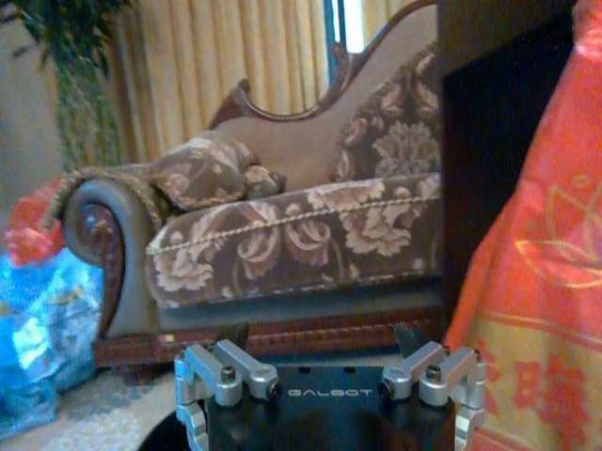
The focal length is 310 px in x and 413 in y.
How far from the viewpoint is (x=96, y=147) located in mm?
2070

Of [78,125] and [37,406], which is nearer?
[37,406]

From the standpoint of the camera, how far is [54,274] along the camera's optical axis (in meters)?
1.202

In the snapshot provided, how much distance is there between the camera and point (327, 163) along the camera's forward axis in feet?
5.632

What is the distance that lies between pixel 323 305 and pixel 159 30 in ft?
7.541

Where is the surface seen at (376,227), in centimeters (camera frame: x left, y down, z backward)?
(-21.0, -0.6, -89.4)

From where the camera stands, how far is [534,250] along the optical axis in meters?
0.202

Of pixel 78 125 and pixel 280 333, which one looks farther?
pixel 78 125

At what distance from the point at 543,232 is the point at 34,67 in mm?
3060

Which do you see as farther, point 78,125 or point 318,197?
point 78,125

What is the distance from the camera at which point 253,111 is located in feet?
6.135

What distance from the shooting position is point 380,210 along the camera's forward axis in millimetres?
896

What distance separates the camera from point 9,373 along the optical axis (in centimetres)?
106.0

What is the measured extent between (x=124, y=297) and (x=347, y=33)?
205.6cm

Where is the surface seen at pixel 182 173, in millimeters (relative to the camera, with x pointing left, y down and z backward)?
(440, -153, -1089)

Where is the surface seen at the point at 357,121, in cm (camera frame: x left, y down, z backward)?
(-26.3, -40.7, -152.0)

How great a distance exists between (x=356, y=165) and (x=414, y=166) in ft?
0.883

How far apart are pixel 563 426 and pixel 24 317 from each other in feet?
4.868

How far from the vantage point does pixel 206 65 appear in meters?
2.425

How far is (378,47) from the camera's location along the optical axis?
1.771 meters

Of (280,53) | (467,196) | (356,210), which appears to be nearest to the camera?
(467,196)

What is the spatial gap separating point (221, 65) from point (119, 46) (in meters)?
0.845

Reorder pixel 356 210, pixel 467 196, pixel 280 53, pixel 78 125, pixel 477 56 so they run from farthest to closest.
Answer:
pixel 280 53 → pixel 78 125 → pixel 356 210 → pixel 467 196 → pixel 477 56
